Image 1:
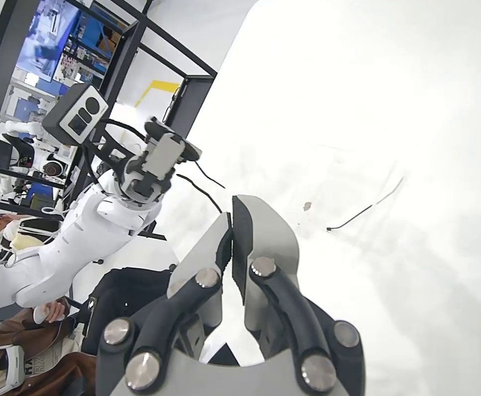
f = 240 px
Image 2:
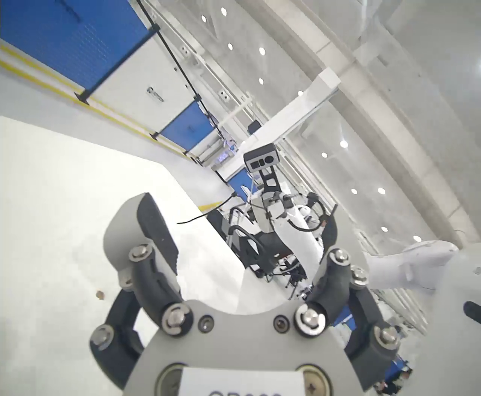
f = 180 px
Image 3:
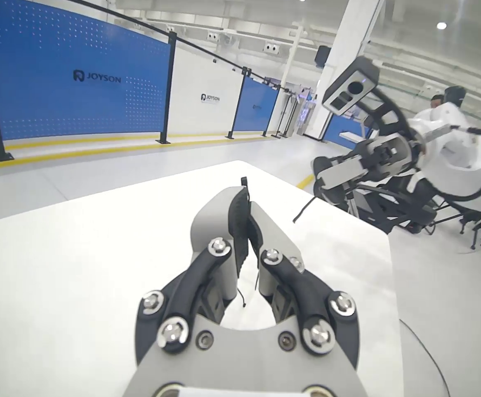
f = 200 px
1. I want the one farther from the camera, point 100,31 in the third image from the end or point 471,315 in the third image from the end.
Point 100,31 in the third image from the end
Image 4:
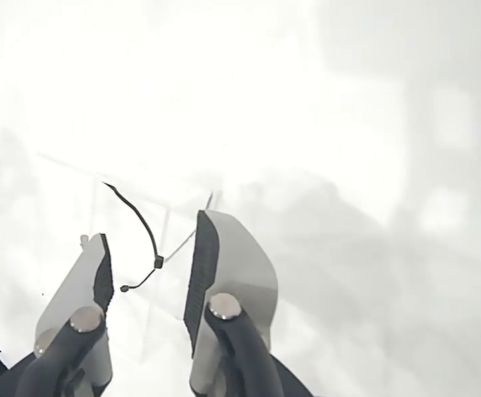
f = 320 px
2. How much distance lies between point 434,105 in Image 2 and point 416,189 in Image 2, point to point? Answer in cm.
Approximately 174.3 cm
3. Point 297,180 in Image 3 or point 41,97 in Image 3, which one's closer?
Point 41,97 in Image 3
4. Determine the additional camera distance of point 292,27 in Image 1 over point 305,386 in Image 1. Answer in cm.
Approximately 41.0 cm
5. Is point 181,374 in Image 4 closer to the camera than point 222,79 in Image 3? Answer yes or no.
Yes
